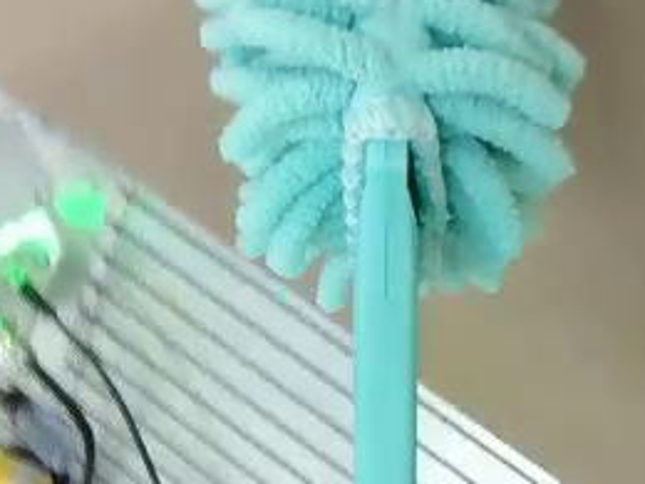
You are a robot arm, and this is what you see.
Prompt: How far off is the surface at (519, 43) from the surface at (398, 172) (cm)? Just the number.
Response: 2.7

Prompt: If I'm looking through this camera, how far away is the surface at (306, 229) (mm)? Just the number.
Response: 143

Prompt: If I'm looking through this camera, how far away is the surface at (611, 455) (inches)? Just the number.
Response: 15.0

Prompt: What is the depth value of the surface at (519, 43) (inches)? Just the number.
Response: 5.1

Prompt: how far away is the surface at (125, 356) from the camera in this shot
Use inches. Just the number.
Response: 27.7

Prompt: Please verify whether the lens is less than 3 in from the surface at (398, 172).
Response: No.

